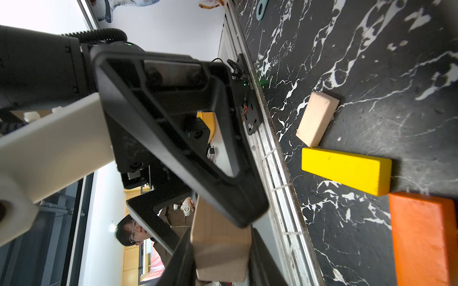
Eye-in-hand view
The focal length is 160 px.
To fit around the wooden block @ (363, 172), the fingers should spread 3.1 cm.
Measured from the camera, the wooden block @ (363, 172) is 14.8 cm away.
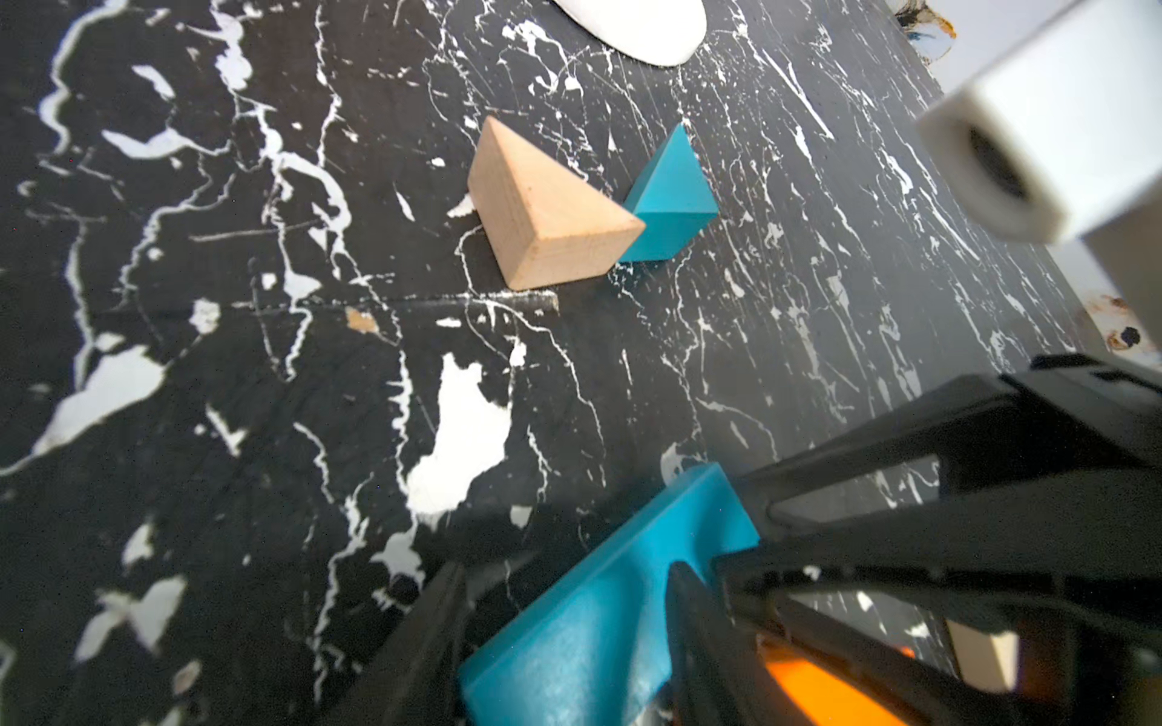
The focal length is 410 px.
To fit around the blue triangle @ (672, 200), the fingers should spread 3.0 cm.
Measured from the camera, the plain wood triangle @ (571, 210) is 11.8 cm away.
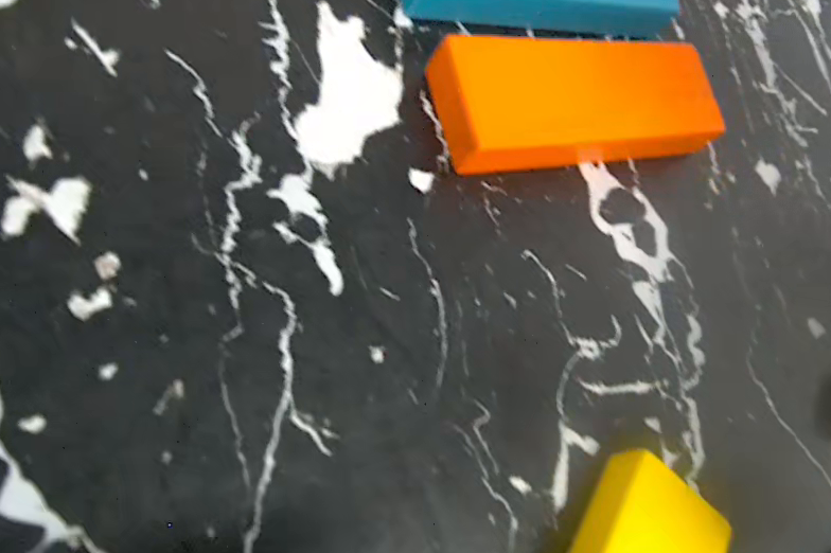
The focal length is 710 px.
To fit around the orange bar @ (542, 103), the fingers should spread 3.2 cm.
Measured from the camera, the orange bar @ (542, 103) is 18.0 cm away.
